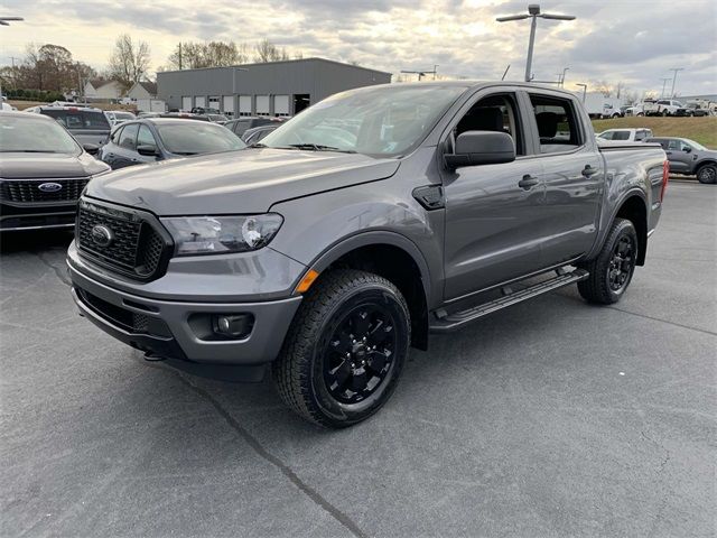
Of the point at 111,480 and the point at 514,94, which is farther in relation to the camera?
the point at 514,94

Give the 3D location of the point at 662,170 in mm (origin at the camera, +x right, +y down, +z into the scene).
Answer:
(3065, -988, 5570)

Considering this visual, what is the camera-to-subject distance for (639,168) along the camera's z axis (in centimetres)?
508

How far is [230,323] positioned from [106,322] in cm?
77

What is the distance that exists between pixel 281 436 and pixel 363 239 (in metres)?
1.12

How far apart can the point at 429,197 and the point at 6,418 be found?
2.59 meters

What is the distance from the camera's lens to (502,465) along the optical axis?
268 centimetres

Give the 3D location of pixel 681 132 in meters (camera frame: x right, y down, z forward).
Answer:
(25.89, -10.90, 44.28)

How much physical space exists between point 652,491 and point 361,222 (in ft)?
6.01

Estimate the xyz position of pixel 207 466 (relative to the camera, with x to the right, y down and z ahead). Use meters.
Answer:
(-0.71, 0.94, 2.62)

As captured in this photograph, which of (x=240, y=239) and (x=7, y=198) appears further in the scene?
(x=7, y=198)

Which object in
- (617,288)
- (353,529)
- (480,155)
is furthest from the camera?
(617,288)

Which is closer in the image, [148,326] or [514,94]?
[148,326]

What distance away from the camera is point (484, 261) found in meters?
3.56

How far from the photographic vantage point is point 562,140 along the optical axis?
4578 millimetres

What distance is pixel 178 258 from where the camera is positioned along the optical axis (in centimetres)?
244

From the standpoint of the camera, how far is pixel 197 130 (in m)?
9.05

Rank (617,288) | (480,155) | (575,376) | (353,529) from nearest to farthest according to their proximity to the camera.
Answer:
(353,529), (480,155), (575,376), (617,288)

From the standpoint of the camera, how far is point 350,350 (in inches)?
113

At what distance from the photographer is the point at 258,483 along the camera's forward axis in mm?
2508

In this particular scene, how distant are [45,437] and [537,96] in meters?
3.94

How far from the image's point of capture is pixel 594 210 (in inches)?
179

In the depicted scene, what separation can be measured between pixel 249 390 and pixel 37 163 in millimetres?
4658
